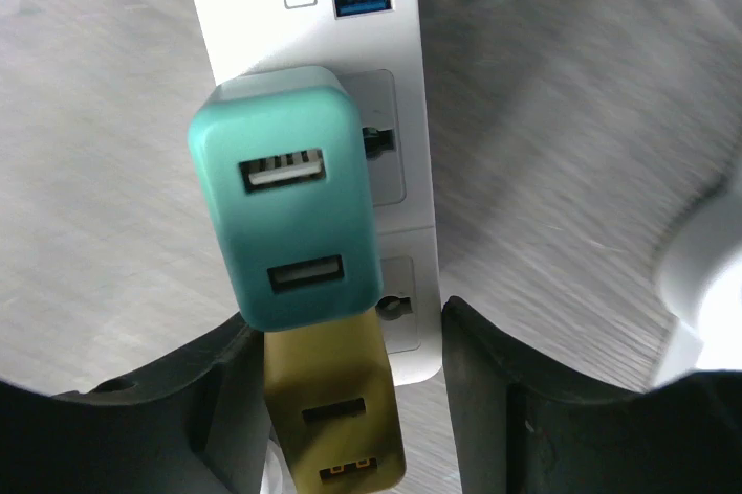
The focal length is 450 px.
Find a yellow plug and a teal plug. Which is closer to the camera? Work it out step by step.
Yellow plug: pixel (330, 399), depth ≈ 9.5 cm
Teal plug: pixel (275, 137), depth ≈ 6.7 cm
Depths: 6.7 < 9.5
Closer: teal plug
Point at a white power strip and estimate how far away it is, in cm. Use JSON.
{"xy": [271, 30], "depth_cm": 9.1}
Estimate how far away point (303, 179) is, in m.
0.07
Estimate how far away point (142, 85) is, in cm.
13.6
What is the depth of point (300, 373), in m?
0.09
